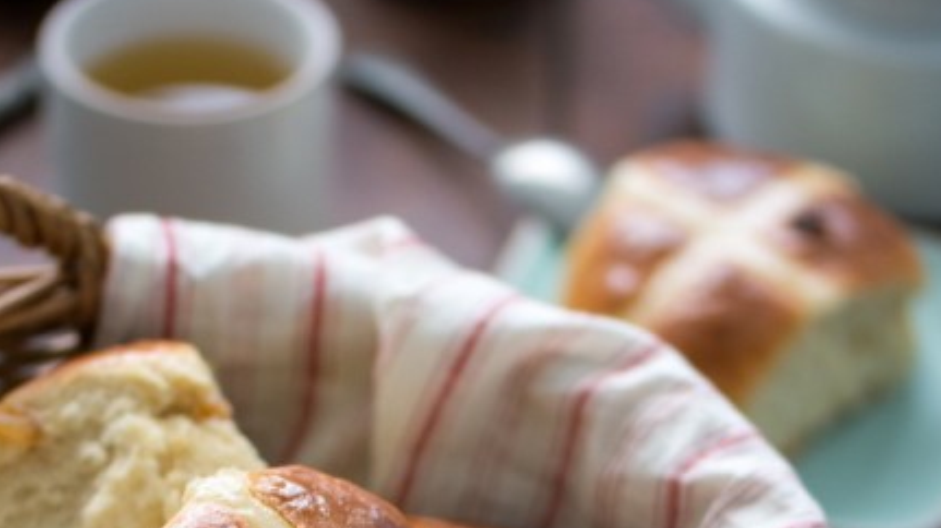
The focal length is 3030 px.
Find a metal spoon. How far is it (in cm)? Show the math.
Location: (505, 160)
Endpoints: (343, 60), (588, 204)
Size in pixels = sqrt((588 - 343)^2 + (204 - 60)^2) = 284 px
True size ≈ 8.5 cm
Distance = focal length * true size / size in pixels = 3030 * 8.5 / 284 = 90.7 cm
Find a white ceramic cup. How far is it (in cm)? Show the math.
Location: (201, 129)
Endpoints: (38, 60), (332, 132)
Size in pixels = sqrt((332 - 38)^2 + (132 - 60)^2) = 303 px
True size ≈ 8.3 cm
Distance = focal length * true size / size in pixels = 3030 * 8.3 / 303 = 83.0 cm
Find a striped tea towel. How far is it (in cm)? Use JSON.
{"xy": [522, 470], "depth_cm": 71.9}
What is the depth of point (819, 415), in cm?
84.7
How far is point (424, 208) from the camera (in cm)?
92.3
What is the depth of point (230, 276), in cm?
71.6
